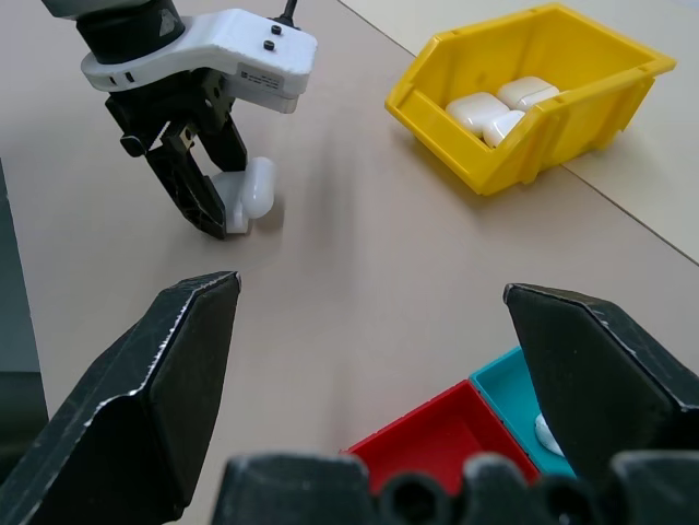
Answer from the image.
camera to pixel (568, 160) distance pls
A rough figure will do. Pixel (568, 160) sits about 0.34 meters away.
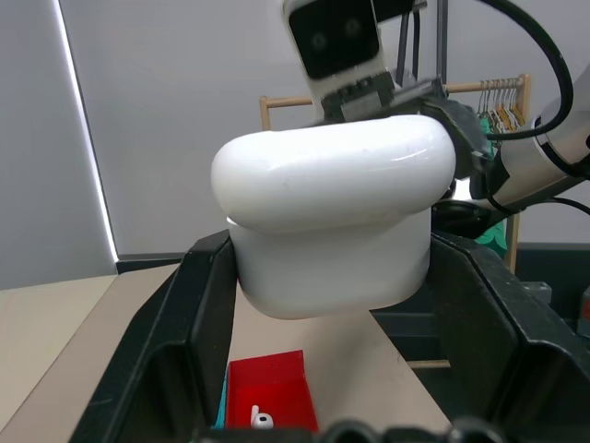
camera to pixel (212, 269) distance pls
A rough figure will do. Pixel (212, 269) sits about 0.08 meters away.
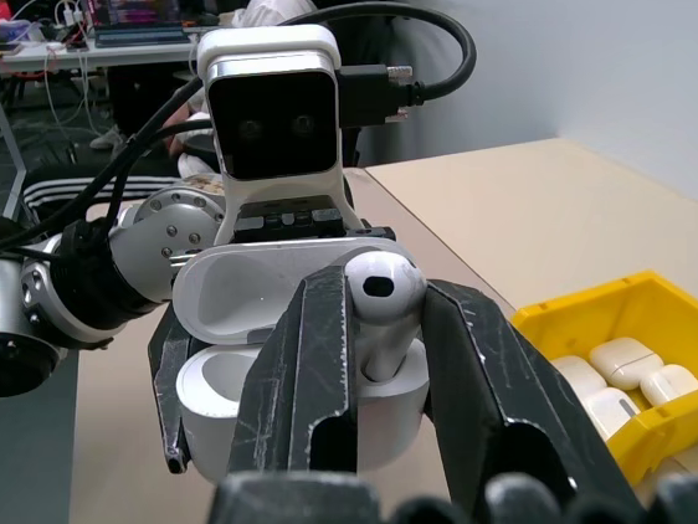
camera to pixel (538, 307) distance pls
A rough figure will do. Pixel (538, 307) sits about 0.36 meters away.
